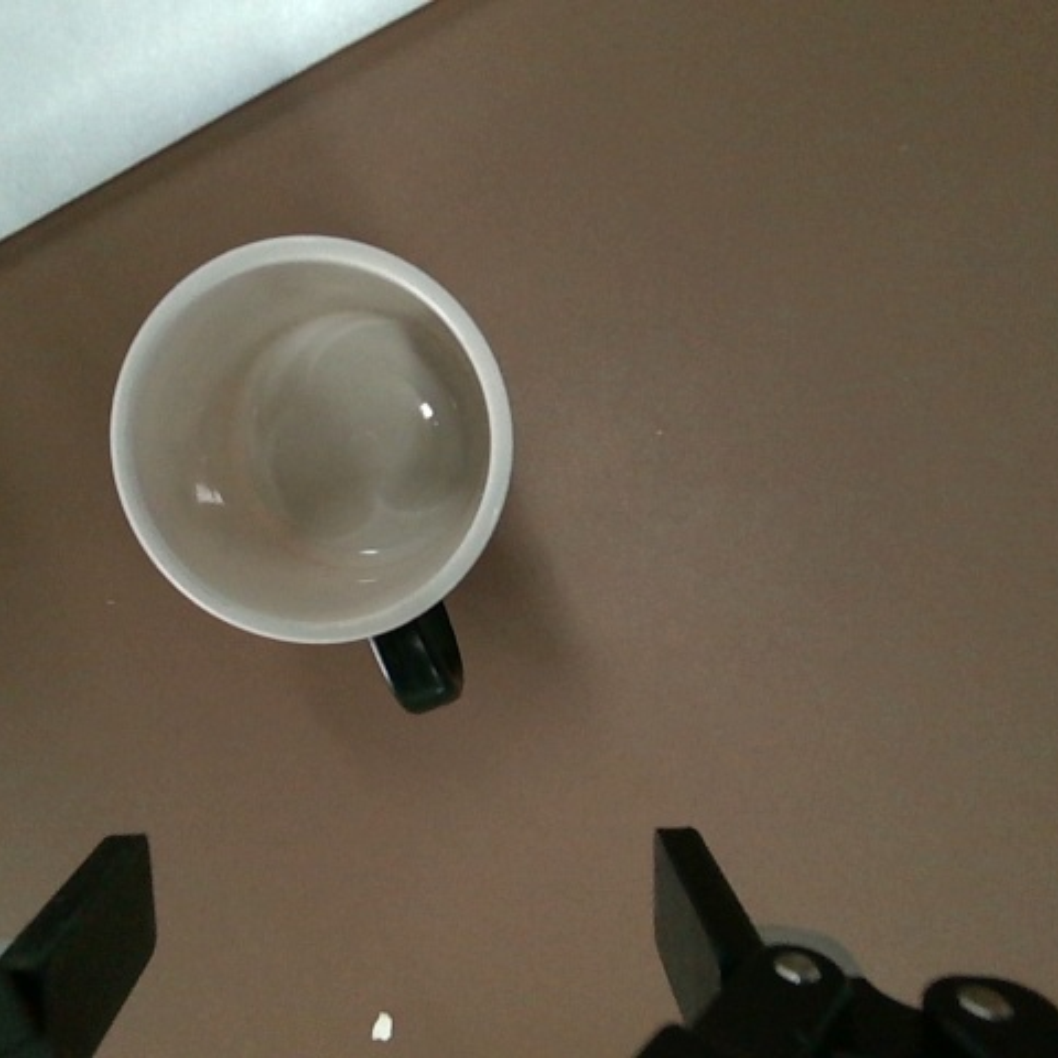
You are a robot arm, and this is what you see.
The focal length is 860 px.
What does the cup at (311,441) measure across?
Answer: 3.9 inches
Checking: how far is the cup at (311,441) from my camera right now?
Answer: 11.3 inches
